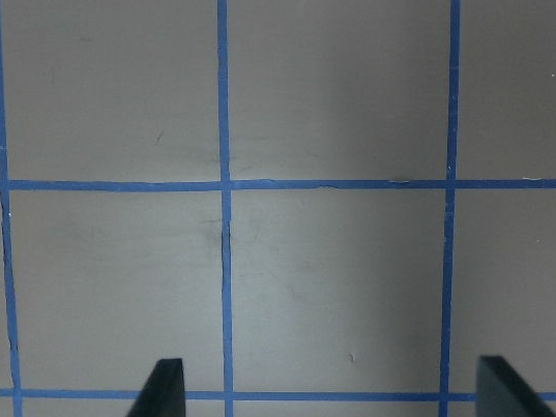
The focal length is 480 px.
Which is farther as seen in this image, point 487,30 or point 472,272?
point 472,272

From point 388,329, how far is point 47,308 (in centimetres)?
38.2

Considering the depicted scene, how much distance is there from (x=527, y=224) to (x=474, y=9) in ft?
0.768

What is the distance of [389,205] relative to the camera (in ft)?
1.689

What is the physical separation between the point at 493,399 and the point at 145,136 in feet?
1.488

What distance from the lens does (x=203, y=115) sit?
51.1 centimetres

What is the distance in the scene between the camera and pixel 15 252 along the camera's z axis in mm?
540

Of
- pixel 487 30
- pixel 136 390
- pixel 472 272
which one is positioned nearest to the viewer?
pixel 487 30

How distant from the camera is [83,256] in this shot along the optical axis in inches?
21.14

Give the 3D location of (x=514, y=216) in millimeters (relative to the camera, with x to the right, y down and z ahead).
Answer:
(255, 9, 510)

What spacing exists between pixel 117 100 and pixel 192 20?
0.117 m

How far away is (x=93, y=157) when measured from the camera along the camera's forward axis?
523 mm

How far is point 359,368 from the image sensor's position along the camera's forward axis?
0.539 meters

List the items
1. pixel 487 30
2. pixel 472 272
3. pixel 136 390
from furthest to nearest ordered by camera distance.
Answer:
pixel 136 390
pixel 472 272
pixel 487 30

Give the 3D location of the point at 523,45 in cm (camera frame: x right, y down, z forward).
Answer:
(25.6, -17.1, 48.7)

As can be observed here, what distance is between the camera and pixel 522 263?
1.693 ft

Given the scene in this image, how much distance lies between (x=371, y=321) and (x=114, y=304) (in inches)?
11.26

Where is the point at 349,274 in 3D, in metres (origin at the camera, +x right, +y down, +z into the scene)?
(0.079, 0.073, 0.526)

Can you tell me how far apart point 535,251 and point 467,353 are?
0.441 ft

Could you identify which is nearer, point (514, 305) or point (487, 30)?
point (487, 30)

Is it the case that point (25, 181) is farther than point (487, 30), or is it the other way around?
point (25, 181)

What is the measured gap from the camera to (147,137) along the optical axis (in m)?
0.517

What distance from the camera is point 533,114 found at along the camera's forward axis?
49.6cm
